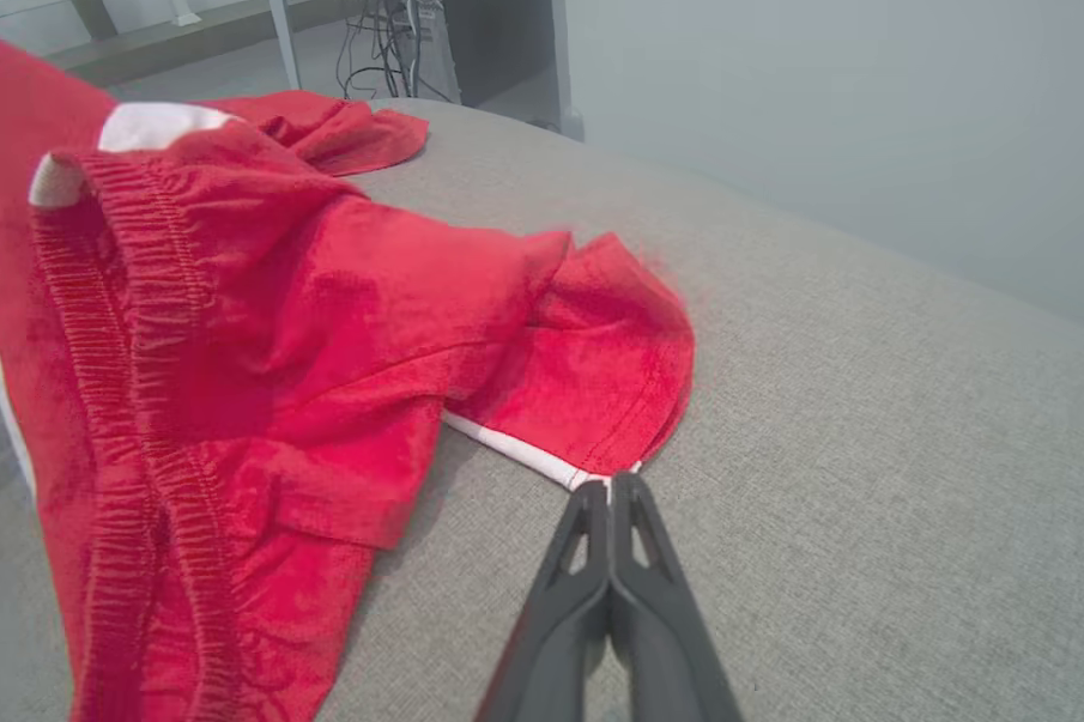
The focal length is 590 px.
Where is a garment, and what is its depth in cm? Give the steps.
Position in the image: (247, 326)
Opposite edges: (4, 413), (627, 252)
Size in the image = √((627 - 4)² + (413 - 252)²) = 643 px
Actual size ≈ 20.7 cm
Depth = focal length · actual size / size in the image = 590 · 20.7 / 643 = 19.0 cm
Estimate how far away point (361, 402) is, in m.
0.199
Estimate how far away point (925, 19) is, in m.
0.495
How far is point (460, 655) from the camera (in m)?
0.180
